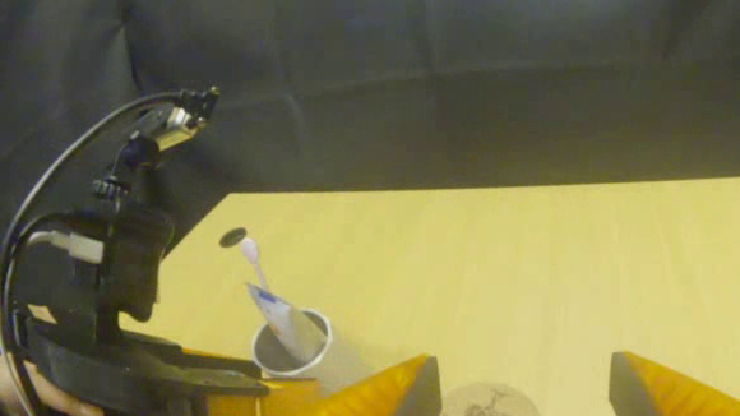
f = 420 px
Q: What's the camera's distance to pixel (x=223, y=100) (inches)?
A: 33.0 inches
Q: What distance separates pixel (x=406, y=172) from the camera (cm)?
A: 74.6 centimeters
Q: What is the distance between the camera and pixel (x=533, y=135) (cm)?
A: 56.4 centimeters
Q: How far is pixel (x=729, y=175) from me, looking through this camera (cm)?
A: 42.4 centimeters
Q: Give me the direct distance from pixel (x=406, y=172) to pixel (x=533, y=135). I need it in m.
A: 0.257 meters
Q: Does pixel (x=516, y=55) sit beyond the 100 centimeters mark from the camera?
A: Nope
